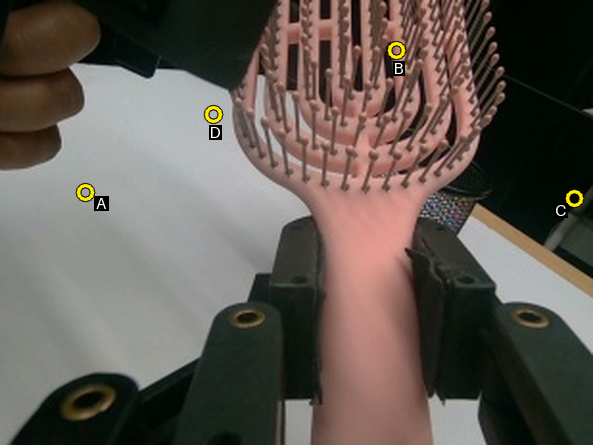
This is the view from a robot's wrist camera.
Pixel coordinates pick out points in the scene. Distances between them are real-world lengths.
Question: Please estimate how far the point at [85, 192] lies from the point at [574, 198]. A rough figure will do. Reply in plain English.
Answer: They're about 1636 mm apart.

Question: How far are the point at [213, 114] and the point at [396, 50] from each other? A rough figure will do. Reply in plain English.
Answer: It comes to 391 mm.

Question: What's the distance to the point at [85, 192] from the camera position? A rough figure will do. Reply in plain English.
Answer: That's 292 mm.

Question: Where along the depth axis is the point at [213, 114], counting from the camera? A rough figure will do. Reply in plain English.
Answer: It's 467 mm away.

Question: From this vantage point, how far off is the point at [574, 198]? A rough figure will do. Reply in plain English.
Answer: Estimated at 1445 mm.

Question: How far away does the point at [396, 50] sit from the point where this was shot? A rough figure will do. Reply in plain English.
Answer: Depth: 101 mm.

